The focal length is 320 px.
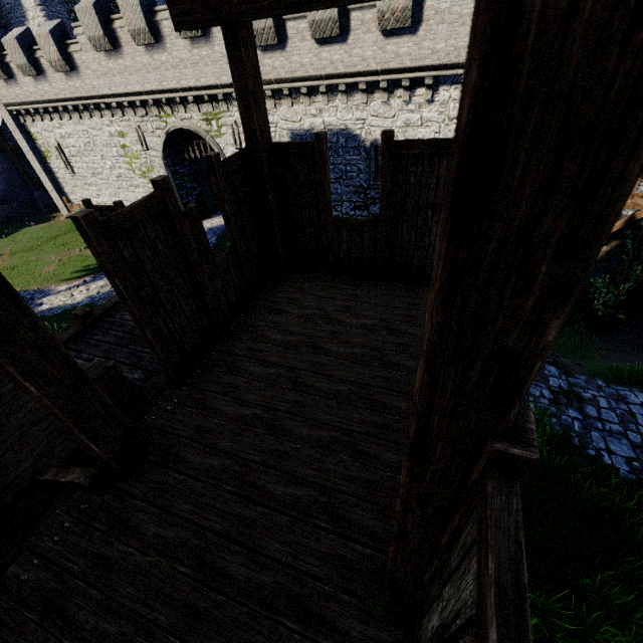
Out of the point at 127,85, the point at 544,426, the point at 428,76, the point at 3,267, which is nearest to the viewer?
the point at 544,426

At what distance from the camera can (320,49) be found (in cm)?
1466

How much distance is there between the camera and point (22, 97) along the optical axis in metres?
22.2

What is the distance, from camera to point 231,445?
11.1ft

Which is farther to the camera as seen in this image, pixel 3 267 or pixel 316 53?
pixel 3 267

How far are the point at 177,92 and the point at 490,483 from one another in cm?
2369

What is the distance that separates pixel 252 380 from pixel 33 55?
94.2 ft

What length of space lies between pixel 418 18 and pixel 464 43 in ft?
6.93

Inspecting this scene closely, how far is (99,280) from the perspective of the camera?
1922cm

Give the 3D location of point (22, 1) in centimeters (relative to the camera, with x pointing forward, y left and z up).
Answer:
(2458, 2285, 2446)

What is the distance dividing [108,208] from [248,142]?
13.7 feet

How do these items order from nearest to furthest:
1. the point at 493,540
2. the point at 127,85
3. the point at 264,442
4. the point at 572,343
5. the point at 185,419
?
the point at 493,540
the point at 264,442
the point at 185,419
the point at 572,343
the point at 127,85

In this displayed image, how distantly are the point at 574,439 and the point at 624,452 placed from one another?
0.81 metres

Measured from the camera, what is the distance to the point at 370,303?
503 cm

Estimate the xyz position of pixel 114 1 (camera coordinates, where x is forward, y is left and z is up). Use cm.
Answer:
(2906, 1875, 2893)

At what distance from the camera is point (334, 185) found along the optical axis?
18938 millimetres

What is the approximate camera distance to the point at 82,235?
2.79m

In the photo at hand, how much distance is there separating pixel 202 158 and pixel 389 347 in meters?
24.9

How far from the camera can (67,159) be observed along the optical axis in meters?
25.0

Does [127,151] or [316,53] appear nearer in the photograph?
[316,53]

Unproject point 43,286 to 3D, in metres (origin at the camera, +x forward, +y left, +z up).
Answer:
(19.28, 16.66, 2.08)

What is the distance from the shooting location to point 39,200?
98.2ft

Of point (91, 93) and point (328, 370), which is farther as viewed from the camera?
point (91, 93)
